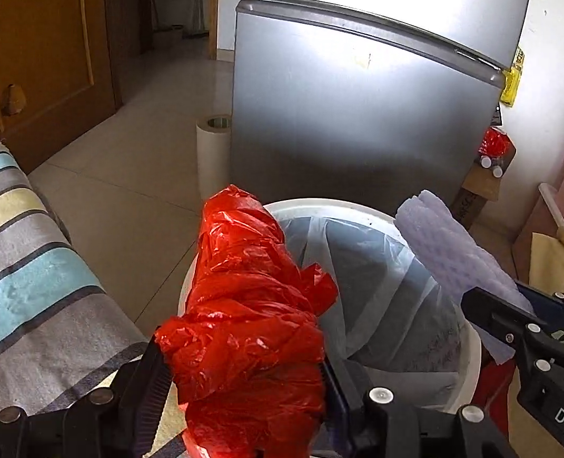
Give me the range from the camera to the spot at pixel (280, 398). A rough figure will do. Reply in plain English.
8 centimeters from the camera.
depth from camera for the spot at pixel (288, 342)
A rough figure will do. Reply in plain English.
8 centimeters, roughly.
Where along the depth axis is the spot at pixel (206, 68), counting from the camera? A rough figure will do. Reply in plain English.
Roughly 205 centimeters from the viewpoint.
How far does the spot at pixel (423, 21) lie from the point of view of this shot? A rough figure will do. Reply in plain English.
The camera is 39 centimeters from the spot at pixel (423, 21).
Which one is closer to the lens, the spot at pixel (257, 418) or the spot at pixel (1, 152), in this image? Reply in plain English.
The spot at pixel (257, 418) is closest.
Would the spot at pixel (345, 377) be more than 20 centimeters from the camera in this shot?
no
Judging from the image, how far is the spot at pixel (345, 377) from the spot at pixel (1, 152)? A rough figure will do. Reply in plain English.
My estimate is 40 centimeters.
